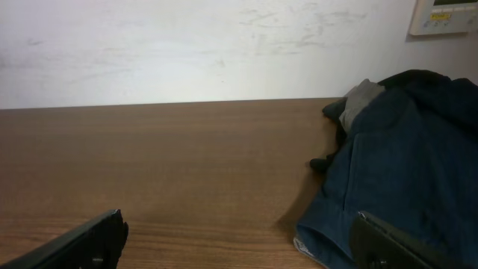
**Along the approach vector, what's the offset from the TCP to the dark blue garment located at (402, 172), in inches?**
6.7 in

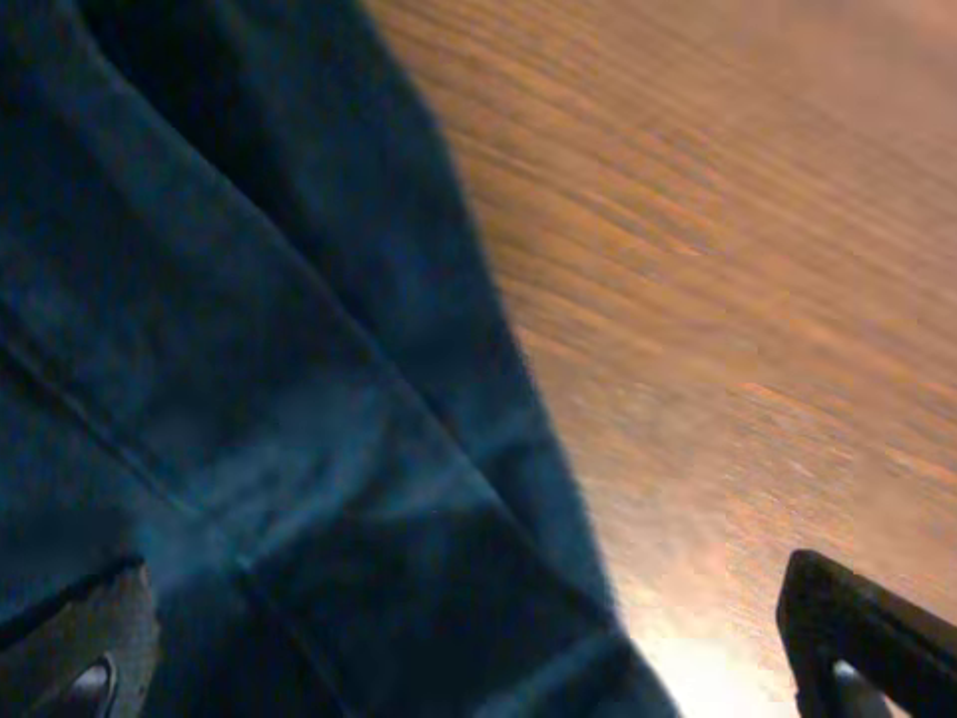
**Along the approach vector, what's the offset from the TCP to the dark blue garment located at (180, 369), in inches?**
1.5 in

